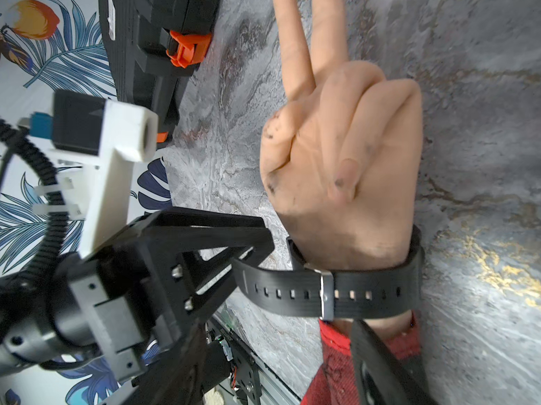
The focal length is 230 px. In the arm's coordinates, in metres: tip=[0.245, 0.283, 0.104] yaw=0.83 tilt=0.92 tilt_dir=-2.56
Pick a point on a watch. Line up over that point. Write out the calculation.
Watch: at (305, 293)
Where the gripper would land: (312, 315)
Error right in the image ≈ -0.005 m
Error up in the image ≈ 0.008 m
Image right, in the arm's axes = (cos(yaw), sin(yaw)) = (cos(0.83), sin(0.83)) = (0.675, 0.738)
Image up, in the arm's axes = (-sin(yaw), cos(yaw)) = (-0.738, 0.675)
Move = error right * image right + error up * image up = -0.005 * (0.675, 0.738) + 0.008 * (-0.738, 0.675) = (-0.009, 0.002) m
New position = tip + move = (0.245, 0.283) + (-0.009, 0.002) = (0.236, 0.285) m
Distance to move = sqrt((-0.009)^2 + 0.002^2) = 0.009 m
Already lined up (within 0.02 m)? 0.009 < 0.02, so yes
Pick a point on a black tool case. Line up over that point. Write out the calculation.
Black tool case: at (137, 20)
Where the gripper would land: (312, 315)
Error right in the image ≈ -0.262 m
Error up in the image ≈ 0.183 m
Image right, in the arm's axes = (cos(yaw), sin(yaw)) = (cos(0.83), sin(0.83)) = (0.675, 0.738)
Image up, in the arm's axes = (-sin(yaw), cos(yaw)) = (-0.738, 0.675)
Move = error right * image right + error up * image up = -0.262 * (0.675, 0.738) + 0.183 * (-0.738, 0.675) = (-0.312, -0.070) m
New position = tip + move = (0.245, 0.283) + (-0.312, -0.070) = (-0.067, 0.213) m
Distance to move = sqrt((-0.312)^2 + (-0.070)^2) = 0.320 m
Already lined up (within 0.02 m)? 0.320 >= 0.02, so no
